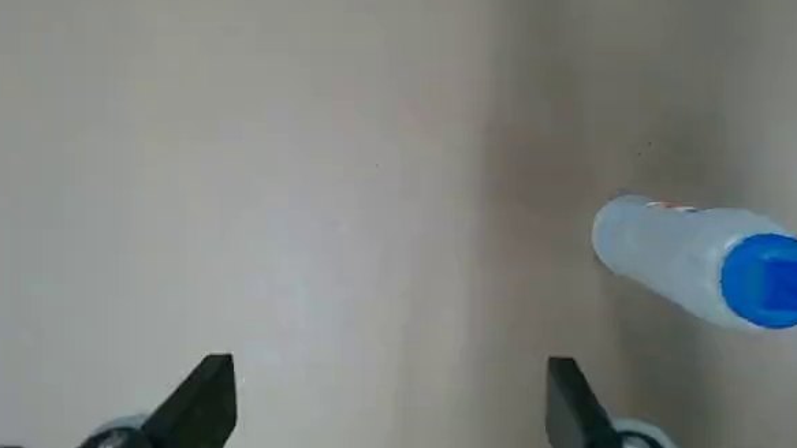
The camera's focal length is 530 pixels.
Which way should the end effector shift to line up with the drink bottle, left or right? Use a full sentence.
To center on the drink bottle, the arm must translate right.
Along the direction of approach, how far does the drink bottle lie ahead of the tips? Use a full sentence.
In the gripper's forward direction, the gap from the tips to the drink bottle measures 222 millimeters.
